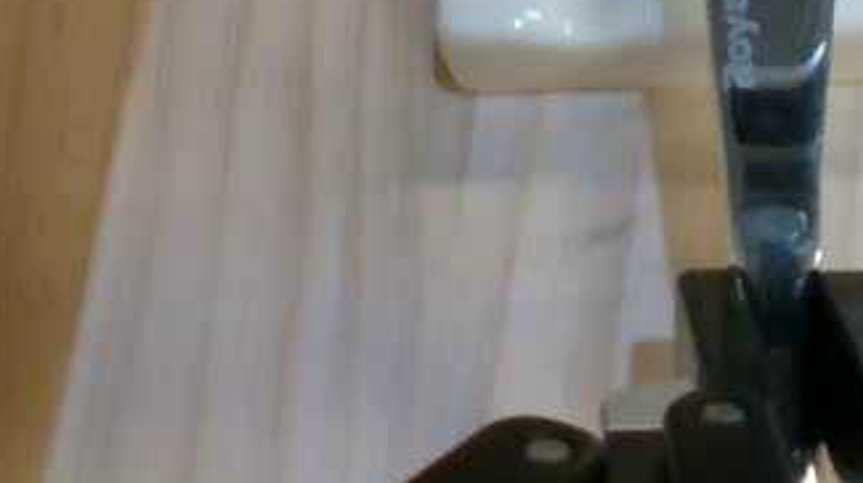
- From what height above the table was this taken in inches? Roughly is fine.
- It's 10 in up.
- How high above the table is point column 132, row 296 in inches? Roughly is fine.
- It's 0 in up.
